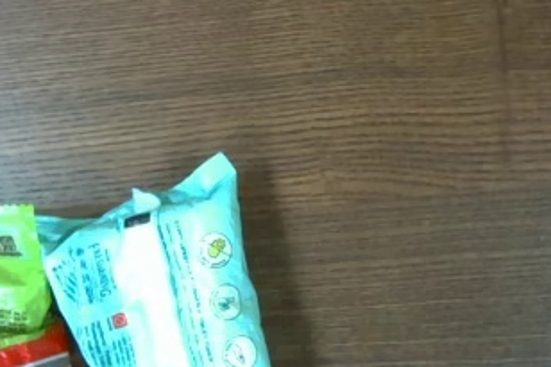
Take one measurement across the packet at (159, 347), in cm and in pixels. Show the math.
Actual span ~ 6.4 cm
Endpoints: (89, 365), (257, 322)
Apparent span = sqrt((257 - 89)**2 + (365 - 322)**2) = 173 px
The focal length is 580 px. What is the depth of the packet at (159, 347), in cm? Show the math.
Depth = focal length * actual span / apparent span = 580 * 6.4 / 173 = 21.5 cm
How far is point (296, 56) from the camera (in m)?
0.236
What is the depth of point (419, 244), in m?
0.233
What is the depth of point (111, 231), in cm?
20.9
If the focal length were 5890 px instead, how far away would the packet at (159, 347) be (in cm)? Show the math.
Depth = focal length * actual span / apparent span = 5890 * 6.4 / 173 = 217.9 cm
